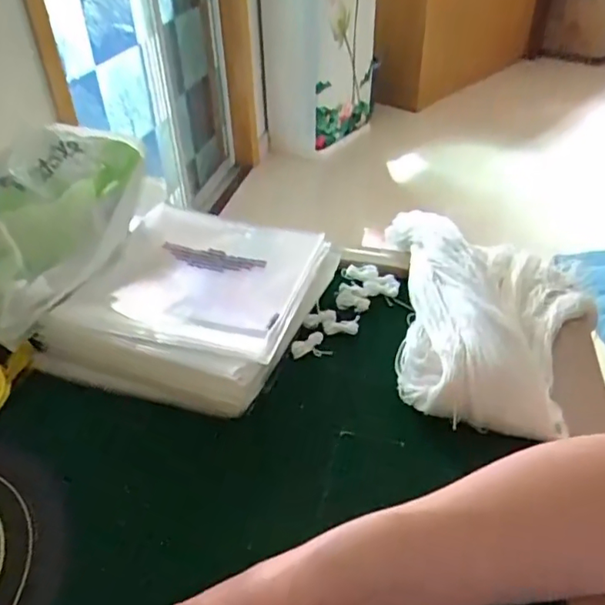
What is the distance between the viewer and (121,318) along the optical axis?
50.6 cm

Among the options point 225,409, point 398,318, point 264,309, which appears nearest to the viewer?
point 225,409

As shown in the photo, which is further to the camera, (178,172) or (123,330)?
(178,172)

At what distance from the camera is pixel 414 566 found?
29.1cm

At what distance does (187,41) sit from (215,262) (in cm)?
213.3

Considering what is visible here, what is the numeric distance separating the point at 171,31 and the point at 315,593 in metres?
2.311

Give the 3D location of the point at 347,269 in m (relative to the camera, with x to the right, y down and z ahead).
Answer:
(0.050, -0.037, 0.618)

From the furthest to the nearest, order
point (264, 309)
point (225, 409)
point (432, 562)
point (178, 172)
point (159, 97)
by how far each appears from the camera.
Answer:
point (178, 172), point (159, 97), point (264, 309), point (225, 409), point (432, 562)

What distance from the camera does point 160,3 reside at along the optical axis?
6.656 feet

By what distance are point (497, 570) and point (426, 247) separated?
0.325 m

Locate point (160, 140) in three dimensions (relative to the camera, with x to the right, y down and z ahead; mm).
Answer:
(-568, -649, 2246)

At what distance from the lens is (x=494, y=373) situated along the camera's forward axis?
0.424m

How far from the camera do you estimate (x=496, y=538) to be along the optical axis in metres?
0.303

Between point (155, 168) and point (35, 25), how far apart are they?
1077 mm

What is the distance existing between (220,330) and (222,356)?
3.9 cm

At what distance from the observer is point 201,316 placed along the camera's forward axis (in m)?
0.513

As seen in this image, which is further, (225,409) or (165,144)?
(165,144)

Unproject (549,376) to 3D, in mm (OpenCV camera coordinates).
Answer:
(205, 62, 467)

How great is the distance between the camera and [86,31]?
1588 mm

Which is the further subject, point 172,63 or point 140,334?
point 172,63

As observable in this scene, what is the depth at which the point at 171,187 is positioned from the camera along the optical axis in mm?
2407

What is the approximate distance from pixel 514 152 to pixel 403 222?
2324 millimetres

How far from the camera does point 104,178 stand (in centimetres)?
63.4
